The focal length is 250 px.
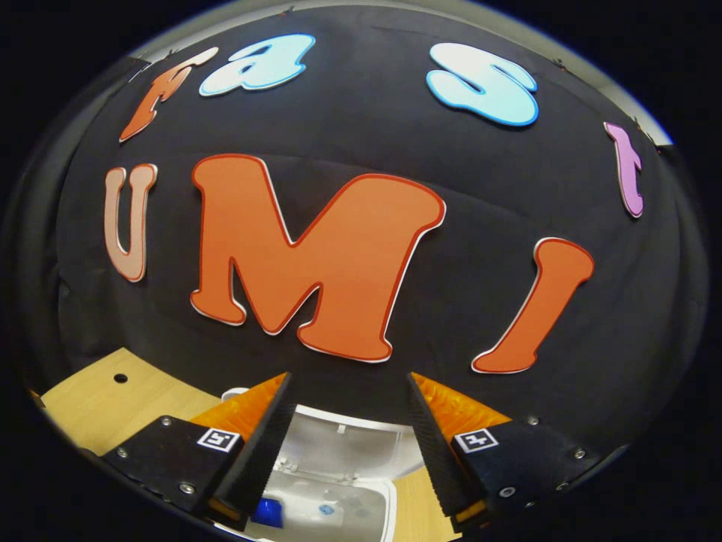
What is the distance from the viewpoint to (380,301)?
1.017 feet

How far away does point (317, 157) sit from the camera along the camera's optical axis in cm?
26.2

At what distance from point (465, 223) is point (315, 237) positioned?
0.612 feet

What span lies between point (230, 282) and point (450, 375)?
0.386 metres

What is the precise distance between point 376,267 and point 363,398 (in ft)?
0.888

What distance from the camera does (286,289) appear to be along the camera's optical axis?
1.024ft

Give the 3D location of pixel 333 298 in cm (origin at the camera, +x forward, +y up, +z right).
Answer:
(31.2, -4.1, -3.6)

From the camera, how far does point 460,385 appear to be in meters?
0.356

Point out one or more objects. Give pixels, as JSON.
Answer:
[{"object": "blue pop can", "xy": [268, 513]}]

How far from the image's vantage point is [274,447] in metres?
0.081

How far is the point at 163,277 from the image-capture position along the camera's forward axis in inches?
13.18

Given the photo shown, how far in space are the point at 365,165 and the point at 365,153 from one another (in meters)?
0.018

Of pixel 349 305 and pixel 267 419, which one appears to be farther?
pixel 349 305

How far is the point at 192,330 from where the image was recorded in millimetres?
366

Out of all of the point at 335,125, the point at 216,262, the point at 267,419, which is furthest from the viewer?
the point at 216,262

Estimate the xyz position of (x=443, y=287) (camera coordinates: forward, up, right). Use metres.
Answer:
(0.303, -0.024, 0.108)

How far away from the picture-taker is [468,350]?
1.087 feet

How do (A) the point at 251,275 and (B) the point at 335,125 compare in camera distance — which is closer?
(B) the point at 335,125
